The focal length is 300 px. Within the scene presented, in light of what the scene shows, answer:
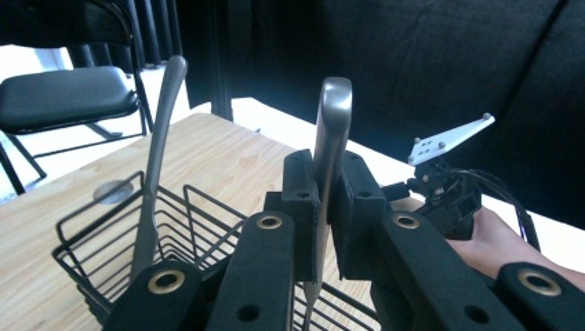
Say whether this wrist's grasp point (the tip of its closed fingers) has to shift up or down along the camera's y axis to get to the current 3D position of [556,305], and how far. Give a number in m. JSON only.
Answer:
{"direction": "down", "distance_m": 0.017}

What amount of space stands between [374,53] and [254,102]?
718mm

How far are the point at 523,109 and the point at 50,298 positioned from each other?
1.221 m

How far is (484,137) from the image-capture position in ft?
3.448

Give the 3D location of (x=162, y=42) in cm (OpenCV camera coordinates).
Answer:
(-90.3, -86.3, 208.2)

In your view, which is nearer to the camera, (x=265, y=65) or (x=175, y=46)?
(x=265, y=65)

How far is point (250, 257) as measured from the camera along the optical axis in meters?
0.061

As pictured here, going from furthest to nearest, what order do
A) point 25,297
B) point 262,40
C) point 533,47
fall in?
1. point 262,40
2. point 533,47
3. point 25,297

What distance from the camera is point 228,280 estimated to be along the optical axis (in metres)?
0.055

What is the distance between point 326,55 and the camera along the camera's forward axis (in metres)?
1.241

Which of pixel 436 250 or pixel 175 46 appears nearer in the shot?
pixel 436 250

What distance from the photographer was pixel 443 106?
1.079m

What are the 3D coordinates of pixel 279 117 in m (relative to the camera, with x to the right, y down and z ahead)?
(-0.060, -0.245, 1.556)

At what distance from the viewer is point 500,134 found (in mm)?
1019

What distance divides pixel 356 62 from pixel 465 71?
0.387 meters

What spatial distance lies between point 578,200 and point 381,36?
2.850 ft

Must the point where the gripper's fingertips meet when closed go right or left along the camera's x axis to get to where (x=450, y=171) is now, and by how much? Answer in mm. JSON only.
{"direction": "right", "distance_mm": 151}

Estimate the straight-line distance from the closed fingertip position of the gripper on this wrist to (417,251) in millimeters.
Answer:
53

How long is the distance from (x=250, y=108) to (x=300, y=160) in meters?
1.576

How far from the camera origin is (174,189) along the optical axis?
1.371 ft

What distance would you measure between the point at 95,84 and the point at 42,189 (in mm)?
735

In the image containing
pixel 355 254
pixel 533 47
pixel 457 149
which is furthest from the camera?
pixel 457 149

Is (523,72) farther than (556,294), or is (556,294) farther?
(523,72)

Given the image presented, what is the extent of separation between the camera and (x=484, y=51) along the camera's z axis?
938mm

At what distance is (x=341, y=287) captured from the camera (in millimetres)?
325

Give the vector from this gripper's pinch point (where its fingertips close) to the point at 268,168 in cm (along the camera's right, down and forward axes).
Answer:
(-4.6, -0.1, 35.9)

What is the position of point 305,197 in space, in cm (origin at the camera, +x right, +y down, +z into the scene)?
(0.4, 0.9, 7.9)
